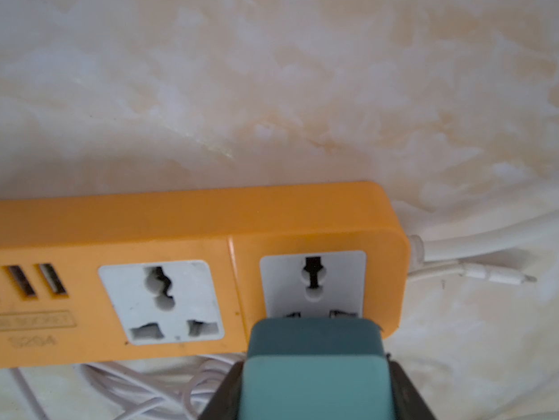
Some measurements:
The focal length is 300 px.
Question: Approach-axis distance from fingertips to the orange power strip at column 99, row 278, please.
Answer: Moving straight along its axis, the tool tip reaches the level of the orange power strip after 0.4 inches.

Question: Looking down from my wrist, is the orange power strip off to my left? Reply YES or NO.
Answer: YES.

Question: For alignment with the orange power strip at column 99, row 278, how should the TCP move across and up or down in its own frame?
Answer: In the tool frame, pointing the fingers straight at the orange power strip at column 99, row 278 calls for a shift of 2.6 inches to the left and 1.2 inches up.

